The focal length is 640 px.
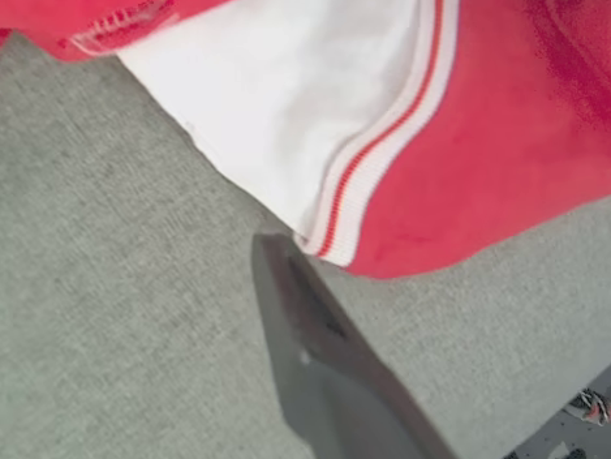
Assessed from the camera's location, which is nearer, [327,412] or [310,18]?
[327,412]

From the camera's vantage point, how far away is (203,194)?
0.556 ft

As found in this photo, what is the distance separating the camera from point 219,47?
0.15 meters

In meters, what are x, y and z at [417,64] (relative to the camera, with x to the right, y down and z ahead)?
(0.028, -0.043, 0.176)

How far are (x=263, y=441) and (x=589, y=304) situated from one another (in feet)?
0.44

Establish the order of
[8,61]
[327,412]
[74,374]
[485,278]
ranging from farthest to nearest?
[485,278] > [74,374] > [8,61] > [327,412]

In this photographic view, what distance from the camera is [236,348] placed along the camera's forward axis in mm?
187

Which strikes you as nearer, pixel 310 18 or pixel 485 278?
pixel 310 18

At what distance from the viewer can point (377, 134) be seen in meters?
0.18

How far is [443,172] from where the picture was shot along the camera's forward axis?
0.19m

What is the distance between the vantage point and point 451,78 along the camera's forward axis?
0.18 meters

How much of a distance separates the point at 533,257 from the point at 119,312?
0.15m

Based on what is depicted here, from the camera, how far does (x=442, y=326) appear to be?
23.0 centimetres

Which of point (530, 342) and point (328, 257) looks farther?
point (530, 342)

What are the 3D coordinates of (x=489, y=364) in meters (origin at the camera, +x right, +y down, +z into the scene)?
(0.061, 0.046, 0.245)

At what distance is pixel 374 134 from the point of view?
17.7 cm

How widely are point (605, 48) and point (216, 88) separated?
0.332ft

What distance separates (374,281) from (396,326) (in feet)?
0.06

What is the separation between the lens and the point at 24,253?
14.6cm

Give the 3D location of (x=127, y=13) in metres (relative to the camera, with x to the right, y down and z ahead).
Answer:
(-0.037, -0.046, 0.128)

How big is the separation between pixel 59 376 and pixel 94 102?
0.07 meters

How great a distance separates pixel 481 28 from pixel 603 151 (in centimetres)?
5.3

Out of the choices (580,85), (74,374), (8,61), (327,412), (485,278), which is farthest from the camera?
(485,278)
